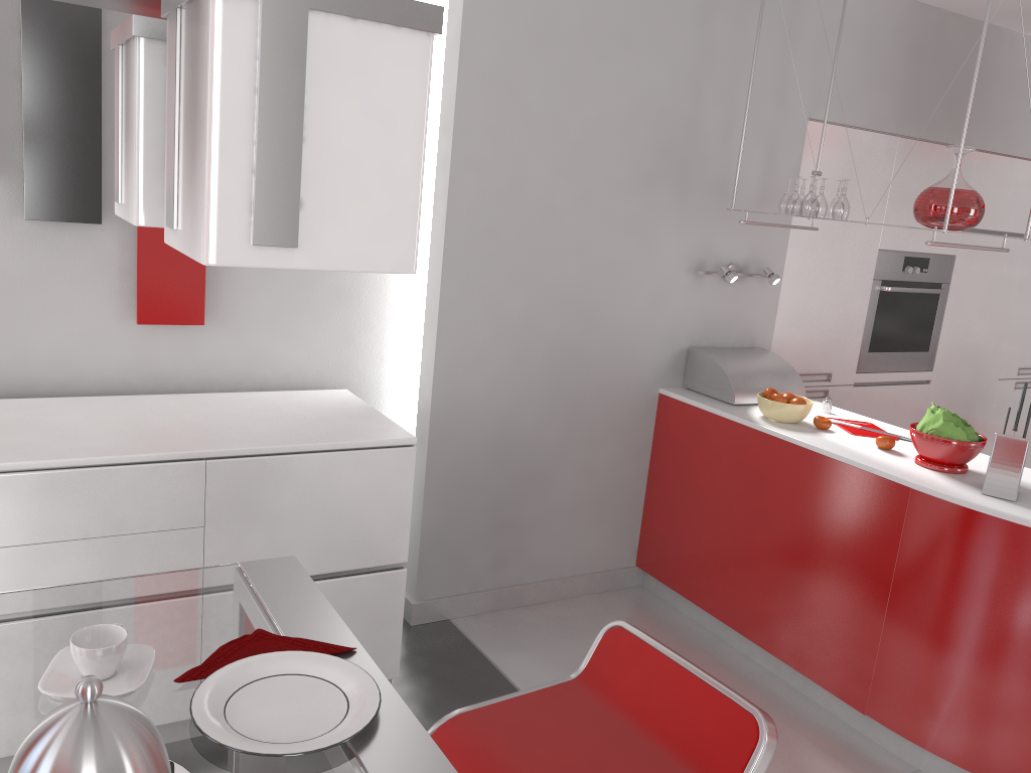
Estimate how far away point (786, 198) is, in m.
3.383
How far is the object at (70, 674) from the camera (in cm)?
107.1
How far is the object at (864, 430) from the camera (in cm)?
328.1
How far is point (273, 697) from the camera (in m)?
1.040
